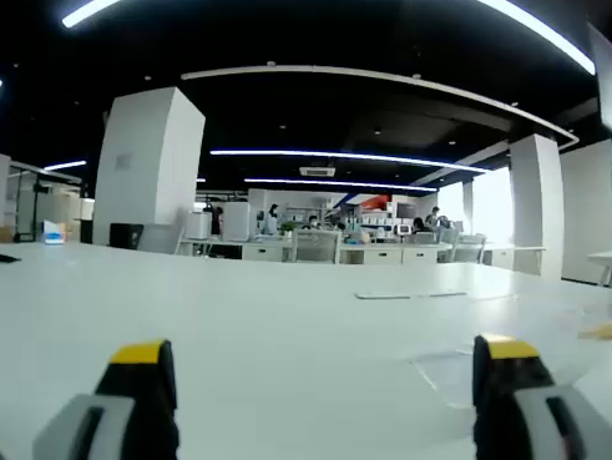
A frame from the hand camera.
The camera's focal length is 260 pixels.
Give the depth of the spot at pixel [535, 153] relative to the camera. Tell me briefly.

Somewhere near 10.0 ft.

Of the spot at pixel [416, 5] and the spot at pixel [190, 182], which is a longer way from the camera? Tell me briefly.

The spot at pixel [190, 182] is the farther one.

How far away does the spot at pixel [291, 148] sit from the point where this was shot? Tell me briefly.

About 17.1 ft.

